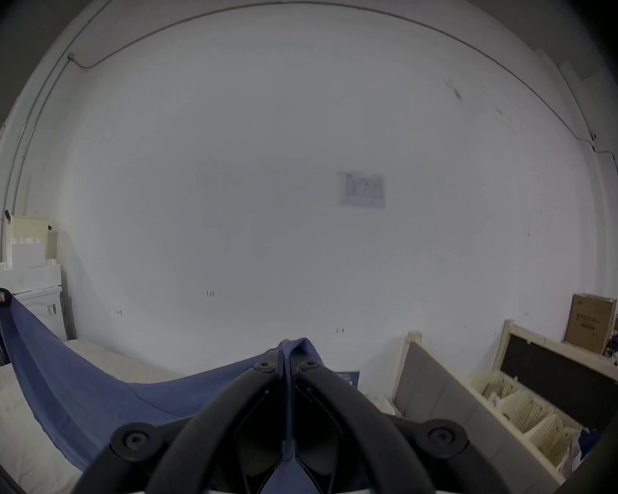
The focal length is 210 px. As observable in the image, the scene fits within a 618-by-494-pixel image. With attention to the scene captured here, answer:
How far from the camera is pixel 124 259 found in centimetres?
89.2

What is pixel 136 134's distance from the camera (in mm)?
908

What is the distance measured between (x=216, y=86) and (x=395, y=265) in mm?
1366

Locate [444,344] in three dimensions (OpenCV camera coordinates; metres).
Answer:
(0.751, 0.512, 0.932)

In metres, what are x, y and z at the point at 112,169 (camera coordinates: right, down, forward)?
(-1.217, -0.520, 0.899)

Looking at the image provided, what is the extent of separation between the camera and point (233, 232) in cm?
91.5

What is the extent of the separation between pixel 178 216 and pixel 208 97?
2.308 feet

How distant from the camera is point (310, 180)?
0.93m

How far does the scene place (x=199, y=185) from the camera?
2.999 feet

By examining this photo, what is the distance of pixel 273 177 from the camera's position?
36.44 inches

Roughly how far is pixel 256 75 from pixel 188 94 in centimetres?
41.7

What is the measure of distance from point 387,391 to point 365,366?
22.6cm

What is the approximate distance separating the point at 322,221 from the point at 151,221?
870 millimetres

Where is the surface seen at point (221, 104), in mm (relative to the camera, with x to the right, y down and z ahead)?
(-453, -781, 925)

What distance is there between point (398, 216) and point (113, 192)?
1595mm

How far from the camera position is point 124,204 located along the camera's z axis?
0.90 metres

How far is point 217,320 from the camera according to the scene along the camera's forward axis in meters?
0.90

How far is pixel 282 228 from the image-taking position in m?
0.92
